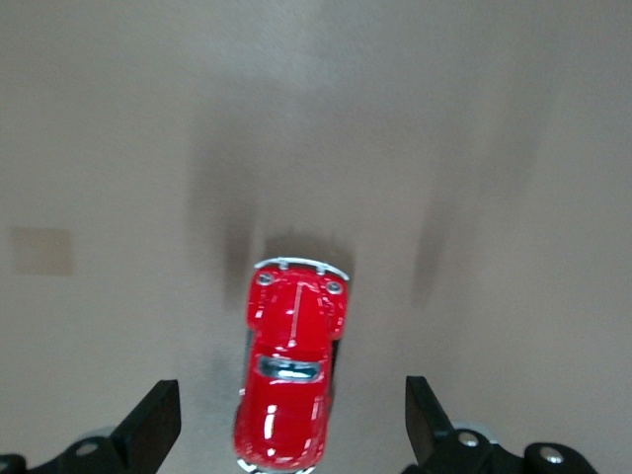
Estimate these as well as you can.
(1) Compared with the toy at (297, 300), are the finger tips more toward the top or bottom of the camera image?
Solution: bottom
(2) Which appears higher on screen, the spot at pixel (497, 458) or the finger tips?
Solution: the finger tips
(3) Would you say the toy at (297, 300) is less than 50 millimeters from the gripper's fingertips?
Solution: yes
